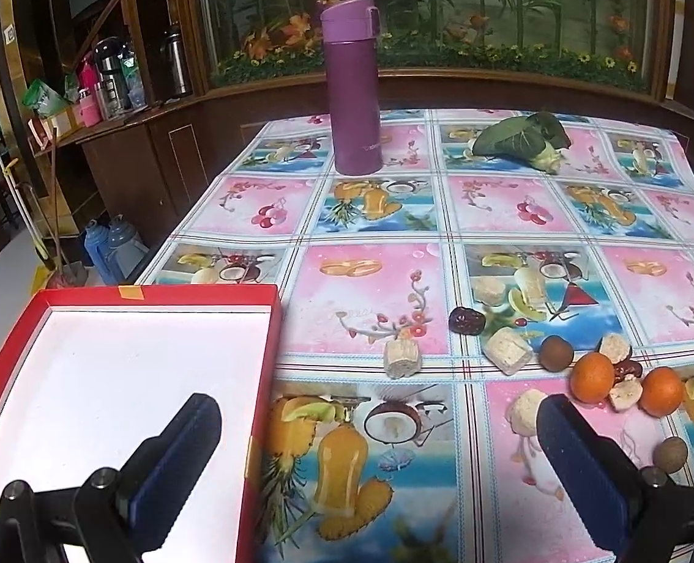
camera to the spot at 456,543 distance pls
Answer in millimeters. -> 152
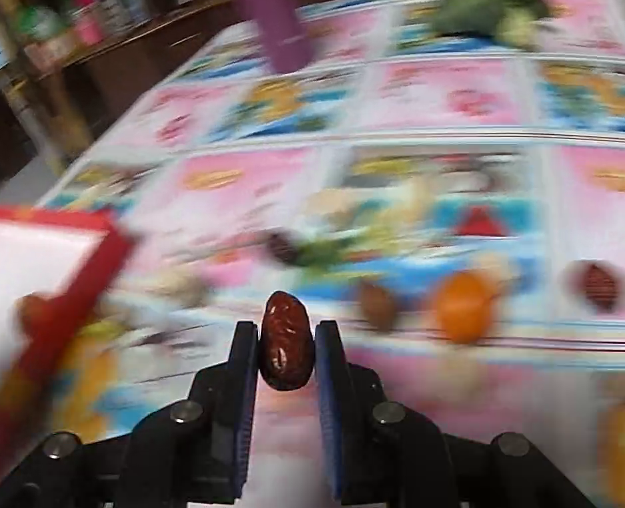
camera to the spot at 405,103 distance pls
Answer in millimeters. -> 303
